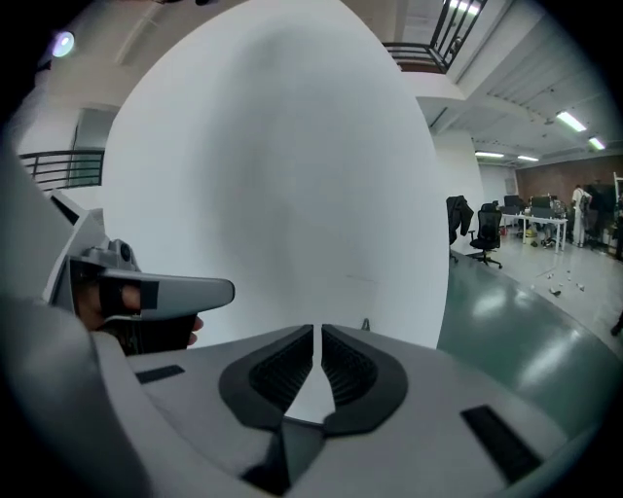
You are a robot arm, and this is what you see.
**Please report the distance between the lens and the surface at x=387, y=309. I need it in mm. No need to be exact. Digits only.**
256

**distance camera the surface at x=396, y=288
I need it in mm. No need to be exact. Digits only.**
248

**From the viewpoint of this shot, is the surface at x=344, y=268 under 300 millimetres away? True or false?**
true

**Looking at this photo, is the surface at x=248, y=122 farther from the camera than the surface at x=364, y=120? True or false?**
true

